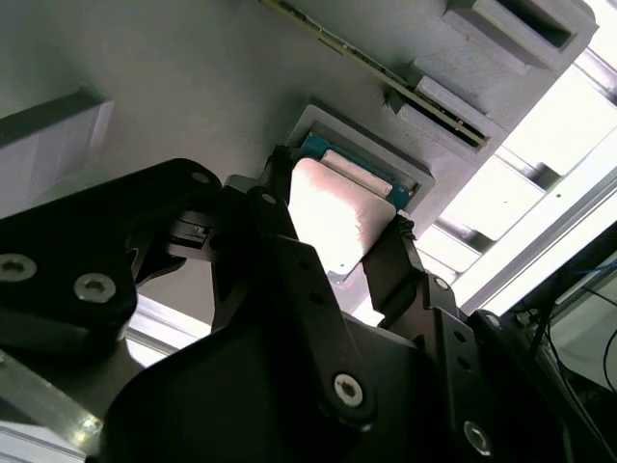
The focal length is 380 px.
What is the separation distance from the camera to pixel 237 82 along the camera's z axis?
14.6 centimetres

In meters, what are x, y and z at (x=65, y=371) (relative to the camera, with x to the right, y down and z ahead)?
(-0.037, 0.022, 0.058)

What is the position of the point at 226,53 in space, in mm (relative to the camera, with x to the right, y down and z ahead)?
(-30, -65, 140)

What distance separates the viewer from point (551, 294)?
97.3 cm

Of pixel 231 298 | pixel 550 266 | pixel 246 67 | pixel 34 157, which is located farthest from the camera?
pixel 550 266

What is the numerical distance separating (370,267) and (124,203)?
95 millimetres

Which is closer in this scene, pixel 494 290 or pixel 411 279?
pixel 411 279

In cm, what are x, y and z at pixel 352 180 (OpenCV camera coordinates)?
(1.6, -1.8, 13.8)

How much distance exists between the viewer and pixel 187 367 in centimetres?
6.2

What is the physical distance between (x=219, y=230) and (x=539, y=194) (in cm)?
14.4

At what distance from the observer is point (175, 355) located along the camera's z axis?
2.56 inches

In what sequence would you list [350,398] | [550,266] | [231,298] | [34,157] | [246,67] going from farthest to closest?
[550,266] > [246,67] > [34,157] > [231,298] > [350,398]

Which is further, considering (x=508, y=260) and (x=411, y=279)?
(x=508, y=260)

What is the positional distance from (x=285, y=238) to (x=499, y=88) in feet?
0.347

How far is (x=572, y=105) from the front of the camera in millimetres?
149

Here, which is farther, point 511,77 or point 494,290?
point 494,290

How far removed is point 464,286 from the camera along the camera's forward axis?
19.8cm

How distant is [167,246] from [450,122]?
9.5cm

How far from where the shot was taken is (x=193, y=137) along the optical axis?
0.517 ft

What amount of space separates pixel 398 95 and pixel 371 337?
0.288ft

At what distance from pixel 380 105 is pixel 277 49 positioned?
1.72 inches

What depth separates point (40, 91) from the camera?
0.151 m

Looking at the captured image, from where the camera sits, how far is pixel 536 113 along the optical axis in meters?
0.151
